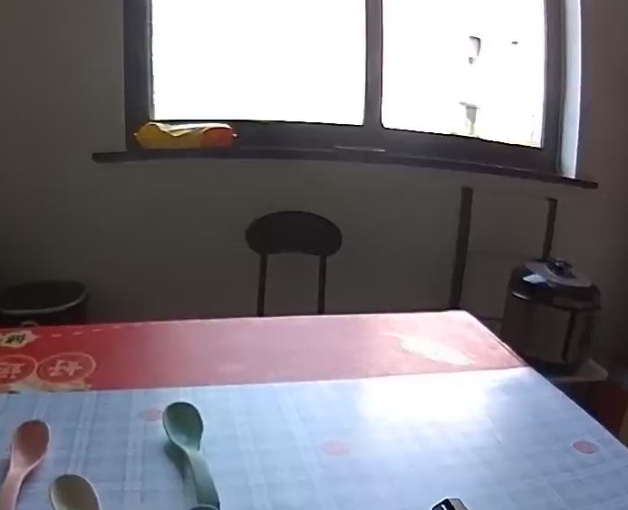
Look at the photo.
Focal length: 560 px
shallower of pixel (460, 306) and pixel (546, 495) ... pixel (546, 495)
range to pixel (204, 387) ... 58.1 centimetres
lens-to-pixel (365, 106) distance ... 165.6 centimetres
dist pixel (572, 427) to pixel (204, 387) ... 41.1 centimetres
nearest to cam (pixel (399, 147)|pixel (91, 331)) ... pixel (91, 331)
